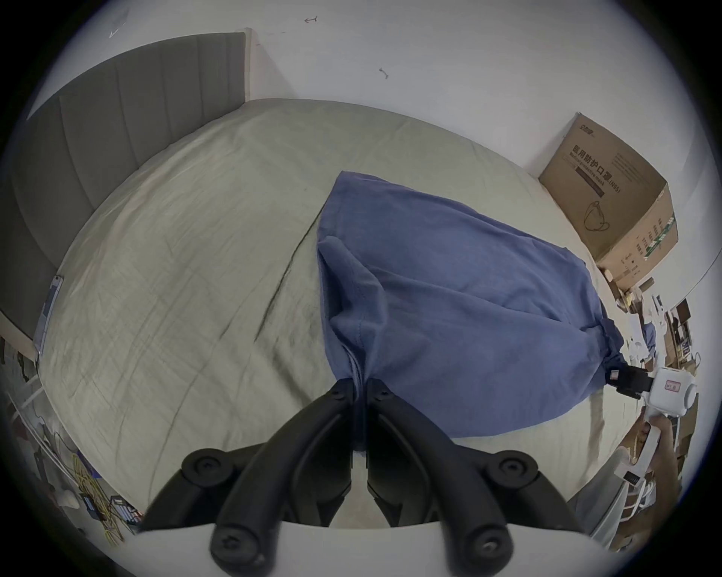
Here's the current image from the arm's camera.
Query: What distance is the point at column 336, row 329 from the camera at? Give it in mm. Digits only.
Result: 151
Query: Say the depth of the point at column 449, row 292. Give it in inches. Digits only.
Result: 8.1
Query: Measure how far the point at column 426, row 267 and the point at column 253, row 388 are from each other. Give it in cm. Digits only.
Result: 20.7
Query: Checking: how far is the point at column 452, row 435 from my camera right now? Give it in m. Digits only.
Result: 0.144
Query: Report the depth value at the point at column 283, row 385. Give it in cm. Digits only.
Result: 14.8
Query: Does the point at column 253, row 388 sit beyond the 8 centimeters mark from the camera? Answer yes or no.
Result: Yes
